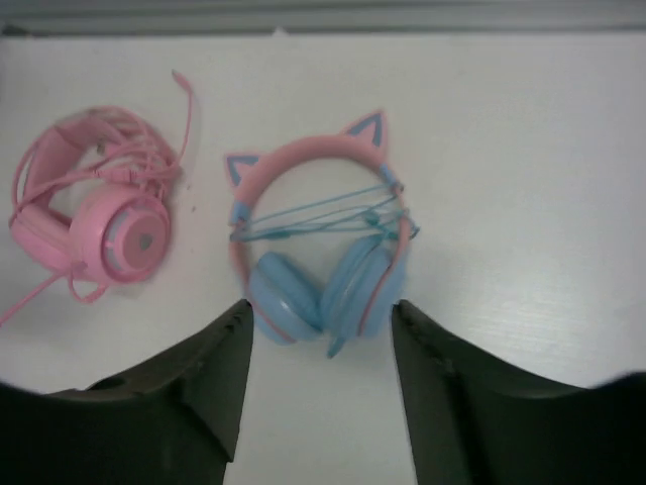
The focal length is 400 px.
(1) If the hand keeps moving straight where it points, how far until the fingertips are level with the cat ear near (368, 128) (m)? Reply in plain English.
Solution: The remaining forward travel before the fingers are even with the cat ear near (368, 128) is 0.266 m.
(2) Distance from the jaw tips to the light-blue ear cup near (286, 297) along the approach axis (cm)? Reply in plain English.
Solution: Counting only the direction the gripper points, the light-blue ear cup near (286, 297) is ahead of the jaw tips by 10.5 cm.
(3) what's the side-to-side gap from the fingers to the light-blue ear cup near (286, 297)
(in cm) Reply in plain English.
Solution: With respect to the gripper tips, the lateral displacement of the light-blue ear cup near (286, 297) is 3.2 cm to the left.
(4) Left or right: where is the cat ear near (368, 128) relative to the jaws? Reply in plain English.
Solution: The cat ear near (368, 128) lies to the gripper's right.
